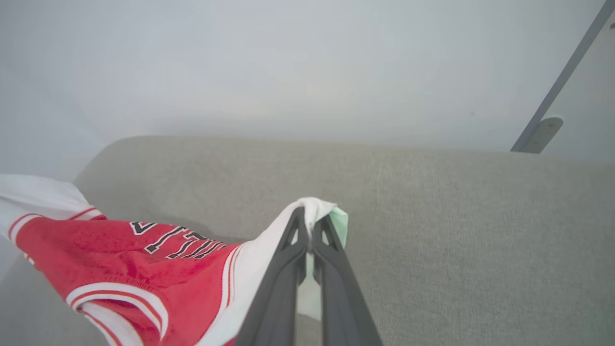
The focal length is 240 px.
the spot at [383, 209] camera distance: 0.313 metres
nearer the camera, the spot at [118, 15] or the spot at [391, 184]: the spot at [391, 184]
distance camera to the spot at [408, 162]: 0.358 metres
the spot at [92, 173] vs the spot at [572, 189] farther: the spot at [92, 173]
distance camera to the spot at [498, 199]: 0.297 metres
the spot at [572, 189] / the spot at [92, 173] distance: 0.883 metres
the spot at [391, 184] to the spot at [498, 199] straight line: 0.131 metres
